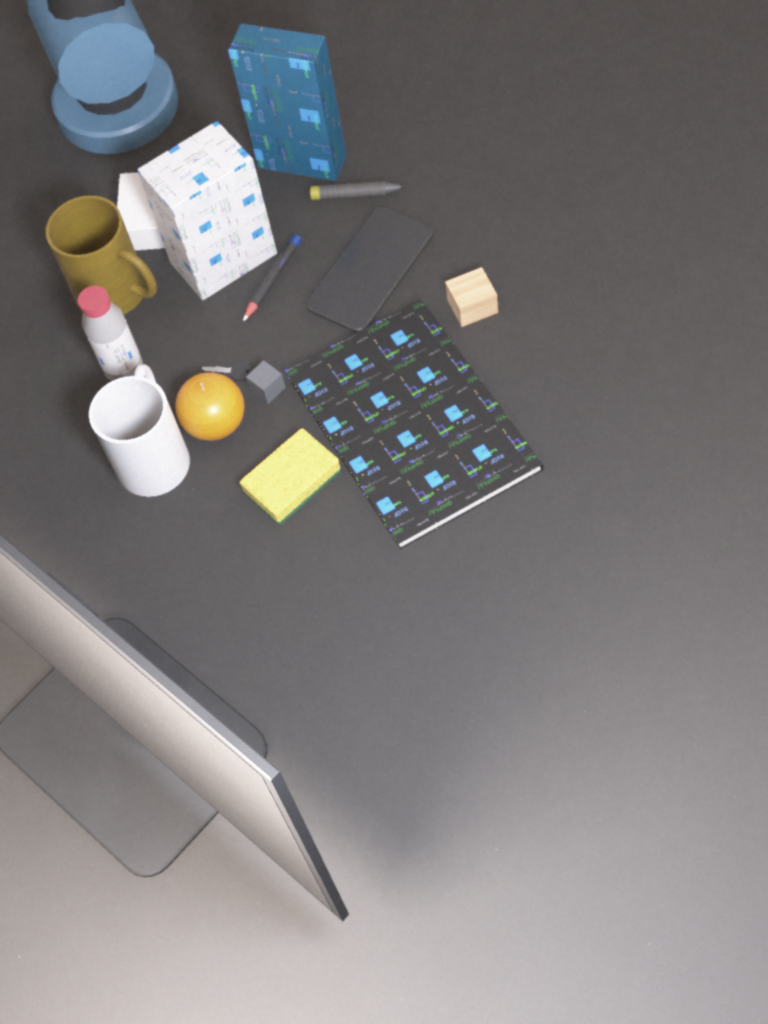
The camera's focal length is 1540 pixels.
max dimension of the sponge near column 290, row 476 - 0.09 m
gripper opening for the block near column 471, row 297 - 0.05 m
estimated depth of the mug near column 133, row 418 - 1.56 m
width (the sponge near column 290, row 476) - 0.06 m
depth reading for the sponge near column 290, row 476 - 1.52 m
